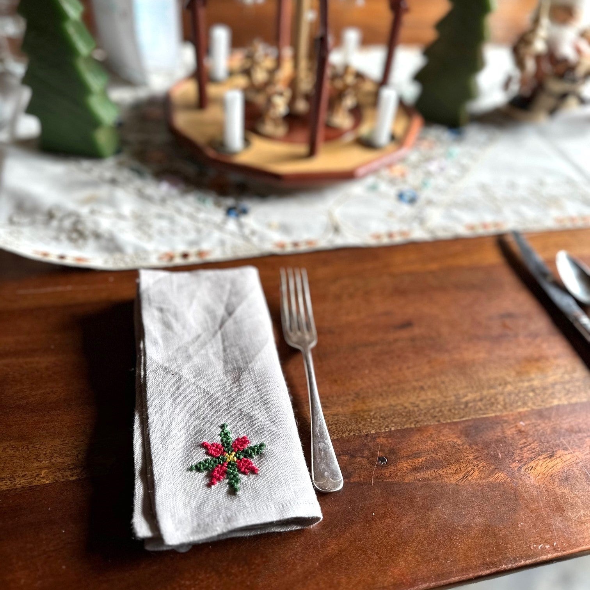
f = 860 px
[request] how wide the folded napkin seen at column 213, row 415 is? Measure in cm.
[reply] My estimate is 12.0 cm.
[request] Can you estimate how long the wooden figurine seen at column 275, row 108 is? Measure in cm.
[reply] Approximately 7.2 cm.
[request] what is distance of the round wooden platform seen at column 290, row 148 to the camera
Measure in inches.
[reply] I'd estimate 36.3 in.
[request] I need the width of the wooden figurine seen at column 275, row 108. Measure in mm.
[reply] roughly 27 mm
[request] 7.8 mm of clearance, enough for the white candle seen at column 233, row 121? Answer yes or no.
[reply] no
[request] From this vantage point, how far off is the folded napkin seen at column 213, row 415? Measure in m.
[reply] Its depth is about 0.672 m.
